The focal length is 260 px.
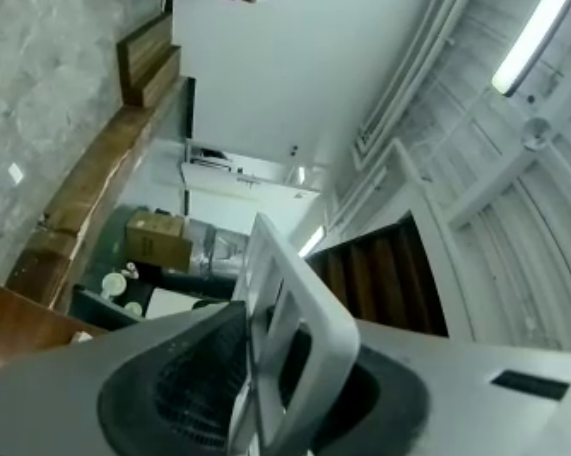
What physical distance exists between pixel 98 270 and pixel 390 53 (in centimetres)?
325.1

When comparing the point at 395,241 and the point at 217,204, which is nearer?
the point at 395,241

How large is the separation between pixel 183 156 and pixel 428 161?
303.1 cm

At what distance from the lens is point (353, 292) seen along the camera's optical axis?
2.65 metres

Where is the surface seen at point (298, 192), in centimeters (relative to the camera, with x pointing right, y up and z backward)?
(19.2, 51.7, -373.8)

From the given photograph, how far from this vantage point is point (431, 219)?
2.11 metres

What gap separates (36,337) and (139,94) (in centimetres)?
193.7

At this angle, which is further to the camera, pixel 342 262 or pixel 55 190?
pixel 342 262

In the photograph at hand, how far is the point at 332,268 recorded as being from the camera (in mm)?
2852

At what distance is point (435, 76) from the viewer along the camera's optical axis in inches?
90.14

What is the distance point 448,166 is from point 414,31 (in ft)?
4.69

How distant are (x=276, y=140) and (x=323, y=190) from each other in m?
1.24

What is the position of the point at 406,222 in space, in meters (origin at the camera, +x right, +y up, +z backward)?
(1.192, 0.027, -2.502)

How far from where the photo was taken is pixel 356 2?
1850 mm

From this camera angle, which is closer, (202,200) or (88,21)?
(88,21)

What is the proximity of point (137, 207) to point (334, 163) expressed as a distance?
107.99 inches

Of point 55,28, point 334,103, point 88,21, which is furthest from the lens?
point 334,103

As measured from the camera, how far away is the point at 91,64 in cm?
107.2

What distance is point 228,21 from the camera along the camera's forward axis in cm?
193.3

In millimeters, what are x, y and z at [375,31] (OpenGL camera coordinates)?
(972, 1919, -2100)

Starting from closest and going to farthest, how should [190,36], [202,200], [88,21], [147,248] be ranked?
[88,21], [147,248], [190,36], [202,200]

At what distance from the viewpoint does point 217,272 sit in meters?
2.34

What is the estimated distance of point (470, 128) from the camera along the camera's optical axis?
77.61 inches
